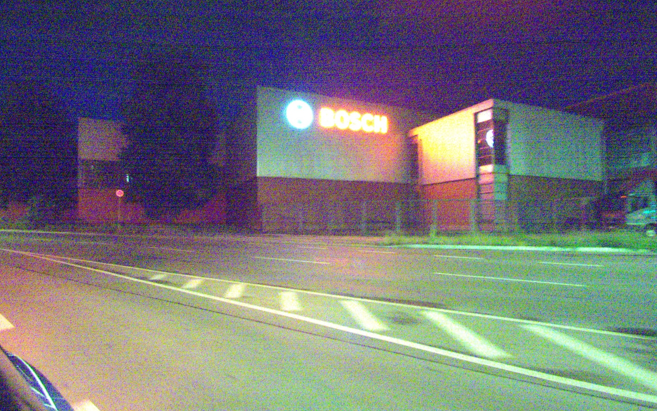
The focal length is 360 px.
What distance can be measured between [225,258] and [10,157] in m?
43.1

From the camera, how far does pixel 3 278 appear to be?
8.61 m

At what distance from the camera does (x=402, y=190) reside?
34.7 m

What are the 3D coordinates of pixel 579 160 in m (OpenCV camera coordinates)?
(20.99, -3.64, 30.21)

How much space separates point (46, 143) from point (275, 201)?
32.8 m

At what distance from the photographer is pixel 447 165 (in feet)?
98.6

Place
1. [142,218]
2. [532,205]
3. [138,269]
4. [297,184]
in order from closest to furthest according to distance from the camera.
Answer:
[138,269]
[532,205]
[297,184]
[142,218]

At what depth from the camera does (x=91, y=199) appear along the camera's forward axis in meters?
37.1

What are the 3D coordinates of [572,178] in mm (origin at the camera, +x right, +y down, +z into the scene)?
(20073, -2132, 29666)

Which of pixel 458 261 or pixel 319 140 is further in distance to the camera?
pixel 319 140

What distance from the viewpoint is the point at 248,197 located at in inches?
1254

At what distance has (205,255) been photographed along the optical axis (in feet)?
41.4

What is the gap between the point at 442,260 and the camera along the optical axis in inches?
436

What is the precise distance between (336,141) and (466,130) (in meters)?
10.8

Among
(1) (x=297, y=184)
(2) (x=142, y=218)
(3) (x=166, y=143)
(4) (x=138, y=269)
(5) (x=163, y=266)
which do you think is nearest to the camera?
(4) (x=138, y=269)

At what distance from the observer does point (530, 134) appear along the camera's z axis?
91.1ft

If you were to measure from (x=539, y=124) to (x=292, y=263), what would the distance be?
2616cm

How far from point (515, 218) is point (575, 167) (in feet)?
27.7

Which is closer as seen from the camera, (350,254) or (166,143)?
(350,254)

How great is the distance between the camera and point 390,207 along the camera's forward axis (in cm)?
3400

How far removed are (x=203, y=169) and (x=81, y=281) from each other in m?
28.1

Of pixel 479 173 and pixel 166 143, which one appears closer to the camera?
pixel 479 173

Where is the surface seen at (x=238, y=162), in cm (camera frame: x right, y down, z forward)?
(-915, -426, 3565)
